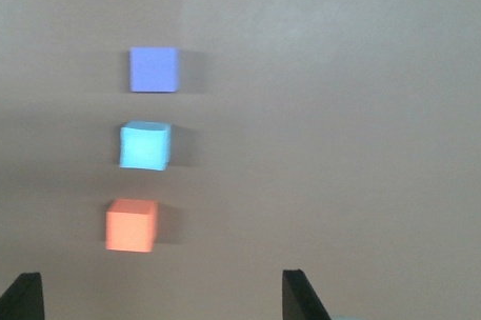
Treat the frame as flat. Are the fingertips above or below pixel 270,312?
above

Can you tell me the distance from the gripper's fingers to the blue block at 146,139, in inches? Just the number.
16.7

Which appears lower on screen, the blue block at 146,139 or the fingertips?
the fingertips

